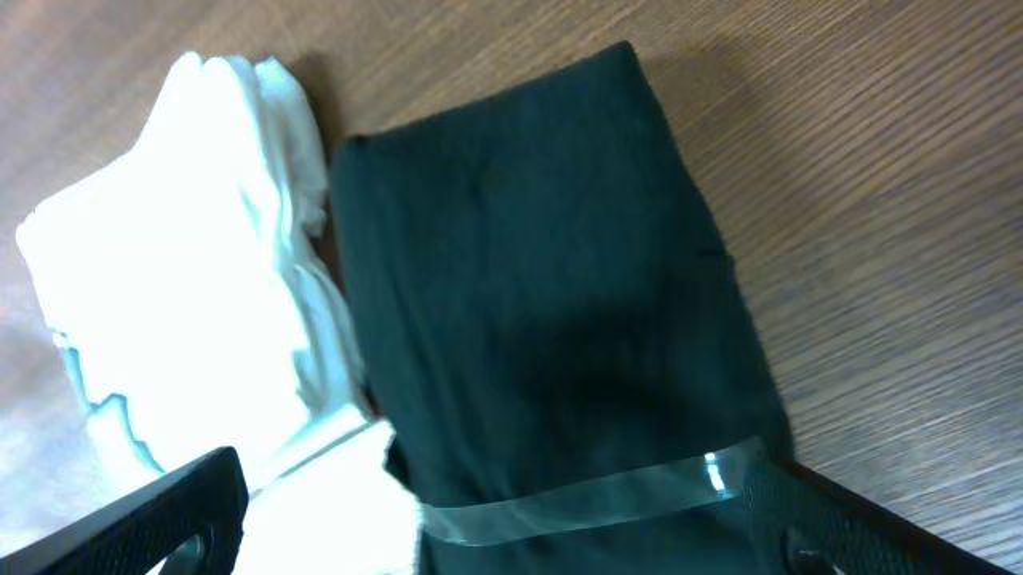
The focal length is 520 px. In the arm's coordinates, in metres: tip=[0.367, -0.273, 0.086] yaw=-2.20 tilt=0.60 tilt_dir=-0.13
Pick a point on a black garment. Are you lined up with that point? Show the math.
Black garment: at (566, 366)
Spot straight below the gripper: (554, 435)
Offset right in the picture ≈ 0.003 m
Offset up in the picture ≈ 0.017 m
Picture right, in the arm's axes = (cos(yaw), sin(yaw)) = (cos(-2.20), sin(-2.20)) = (-0.589, -0.808)
Picture up, in the arm's axes = (-sin(yaw), cos(yaw)) = (0.808, -0.589)
Move = offset right * picture right + offset up * picture up = 0.003 * (-0.589, -0.808) + 0.017 * (0.808, -0.589) = (0.012, -0.012) m
New position = tip + move = (0.367, -0.273) + (0.012, -0.012) = (0.379, -0.285) m
Length of the move = sqrt(0.012^2 + (-0.012)^2) = 0.017 m
Lined up (within 0.02 m)? 0.017 < 0.02, so yes
